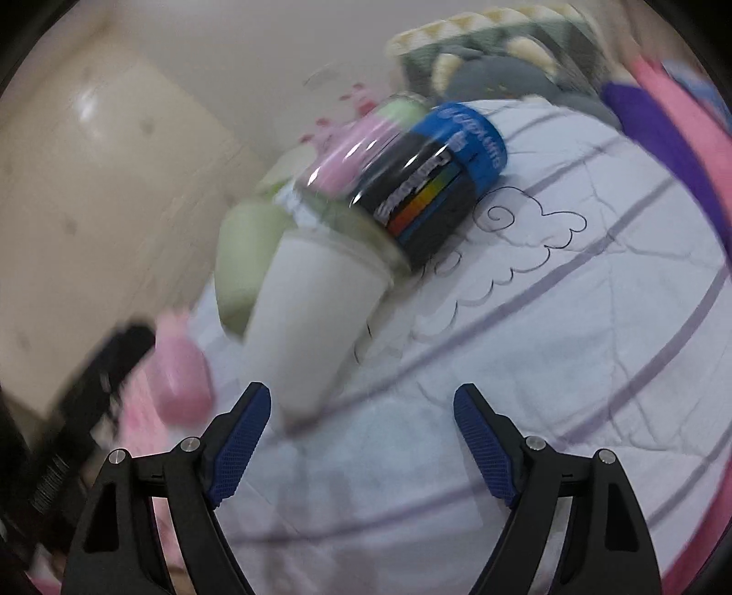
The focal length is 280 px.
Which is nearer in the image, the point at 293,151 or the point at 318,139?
the point at 318,139

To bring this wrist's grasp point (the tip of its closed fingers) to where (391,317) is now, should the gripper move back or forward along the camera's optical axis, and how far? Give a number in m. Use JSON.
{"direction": "forward", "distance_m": 0.036}

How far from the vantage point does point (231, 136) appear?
1569 mm

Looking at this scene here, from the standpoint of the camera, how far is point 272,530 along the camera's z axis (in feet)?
0.426

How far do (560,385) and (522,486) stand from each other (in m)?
0.058

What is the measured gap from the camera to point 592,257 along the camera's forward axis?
10.7cm

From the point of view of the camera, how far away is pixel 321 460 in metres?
0.141

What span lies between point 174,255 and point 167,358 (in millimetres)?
1682

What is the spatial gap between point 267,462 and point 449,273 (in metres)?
0.166

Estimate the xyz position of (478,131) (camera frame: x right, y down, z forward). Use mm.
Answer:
(70, -108, 132)

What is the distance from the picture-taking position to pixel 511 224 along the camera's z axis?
145 mm

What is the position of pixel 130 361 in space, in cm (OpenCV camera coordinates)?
(-10.7, 2.2, 9.7)

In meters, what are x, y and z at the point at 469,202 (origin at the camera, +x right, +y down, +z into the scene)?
(0.064, -0.066, 0.151)

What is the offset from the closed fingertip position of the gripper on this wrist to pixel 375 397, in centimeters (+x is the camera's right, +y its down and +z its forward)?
(0.7, 0.8, 1.5)

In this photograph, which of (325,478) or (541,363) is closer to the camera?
(541,363)

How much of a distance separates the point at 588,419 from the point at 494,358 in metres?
0.053

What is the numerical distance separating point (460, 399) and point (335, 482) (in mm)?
80

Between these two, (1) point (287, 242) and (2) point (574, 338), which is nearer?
(2) point (574, 338)

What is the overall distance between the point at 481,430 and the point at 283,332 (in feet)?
0.327

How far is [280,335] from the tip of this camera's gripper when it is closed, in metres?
0.049

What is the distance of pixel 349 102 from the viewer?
0.685m

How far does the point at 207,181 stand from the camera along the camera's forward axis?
5.069ft

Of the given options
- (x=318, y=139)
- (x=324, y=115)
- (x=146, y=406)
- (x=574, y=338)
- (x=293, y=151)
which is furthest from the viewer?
(x=293, y=151)

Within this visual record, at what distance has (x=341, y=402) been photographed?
0.508 ft

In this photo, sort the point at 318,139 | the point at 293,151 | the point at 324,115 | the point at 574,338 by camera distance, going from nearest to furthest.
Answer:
the point at 574,338 < the point at 318,139 < the point at 324,115 < the point at 293,151

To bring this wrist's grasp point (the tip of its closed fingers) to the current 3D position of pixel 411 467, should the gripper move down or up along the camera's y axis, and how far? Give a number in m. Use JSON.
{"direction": "down", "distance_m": 0.033}

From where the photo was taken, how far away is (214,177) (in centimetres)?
157.3
